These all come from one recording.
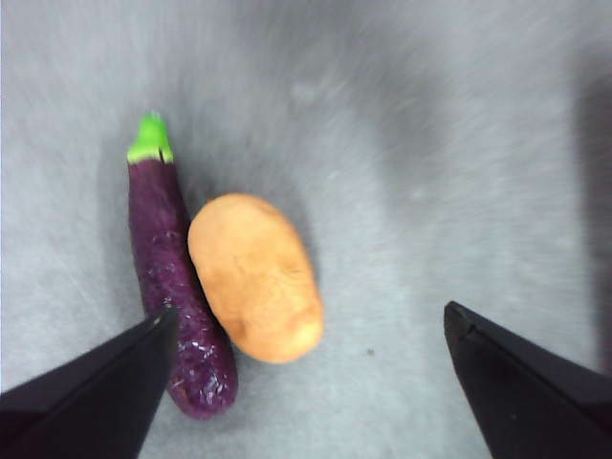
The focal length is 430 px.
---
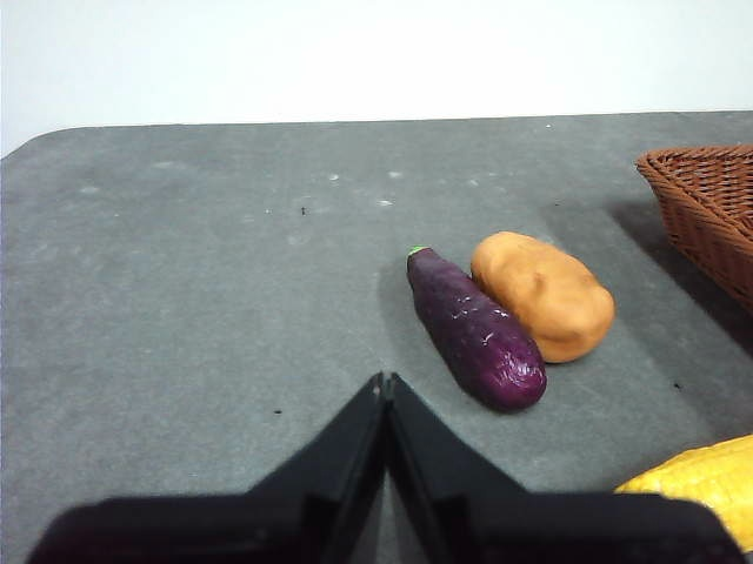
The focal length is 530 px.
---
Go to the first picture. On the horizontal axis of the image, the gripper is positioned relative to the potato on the right.
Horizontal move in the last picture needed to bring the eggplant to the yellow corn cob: right.
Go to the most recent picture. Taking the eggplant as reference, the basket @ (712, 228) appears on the right side in the photo.
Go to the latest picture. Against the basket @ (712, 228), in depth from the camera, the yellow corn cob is closer.
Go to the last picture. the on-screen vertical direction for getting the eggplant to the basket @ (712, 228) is up
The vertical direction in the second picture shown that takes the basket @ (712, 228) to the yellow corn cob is down.
